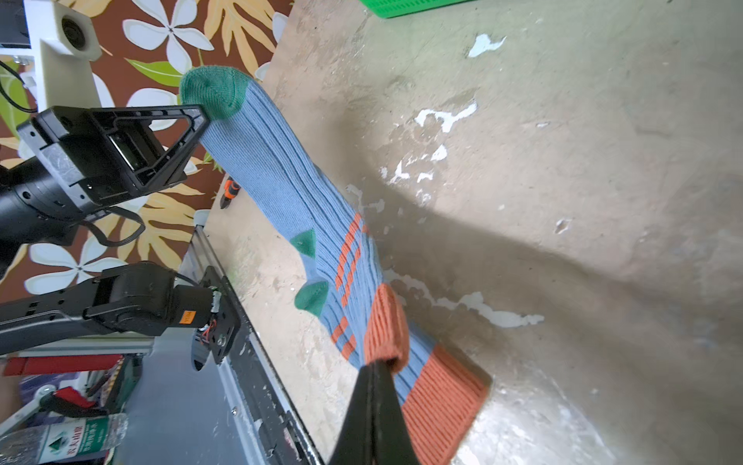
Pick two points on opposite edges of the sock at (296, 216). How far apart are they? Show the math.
Real size ≈ 32.9 cm
Opposite edges: (190, 70), (460, 441)
Apparent size = sqrt((460 - 190)^2 + (441 - 70)^2) = 459 px
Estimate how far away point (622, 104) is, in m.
0.156
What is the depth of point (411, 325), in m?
0.196
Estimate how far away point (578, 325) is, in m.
0.144
